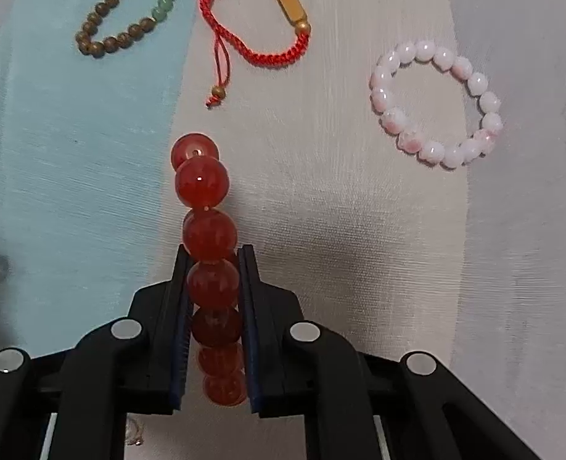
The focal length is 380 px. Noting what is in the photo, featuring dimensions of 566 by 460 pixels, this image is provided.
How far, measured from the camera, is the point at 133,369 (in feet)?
0.228

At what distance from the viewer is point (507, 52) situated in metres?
0.184

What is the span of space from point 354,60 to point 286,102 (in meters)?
0.044

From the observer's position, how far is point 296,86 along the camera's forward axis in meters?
0.176

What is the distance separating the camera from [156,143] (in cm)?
17.2

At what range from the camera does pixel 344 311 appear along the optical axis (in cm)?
16.8

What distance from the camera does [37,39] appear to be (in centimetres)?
17.7

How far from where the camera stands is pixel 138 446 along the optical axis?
0.159 meters

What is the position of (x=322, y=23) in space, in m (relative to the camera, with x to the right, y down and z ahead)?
(0.024, -0.108, 0.181)

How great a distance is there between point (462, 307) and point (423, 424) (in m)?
0.128

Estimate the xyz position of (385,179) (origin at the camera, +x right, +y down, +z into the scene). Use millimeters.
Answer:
(48, -22, 173)

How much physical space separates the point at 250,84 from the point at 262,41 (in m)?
0.026

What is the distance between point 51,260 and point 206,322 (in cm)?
11.3

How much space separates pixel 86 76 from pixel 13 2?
0.359ft

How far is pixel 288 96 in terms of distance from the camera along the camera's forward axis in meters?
0.176

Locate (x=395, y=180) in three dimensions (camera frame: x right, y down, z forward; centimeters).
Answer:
(5.3, -2.1, 17.3)

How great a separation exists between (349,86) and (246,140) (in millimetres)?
59

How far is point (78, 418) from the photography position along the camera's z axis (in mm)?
51
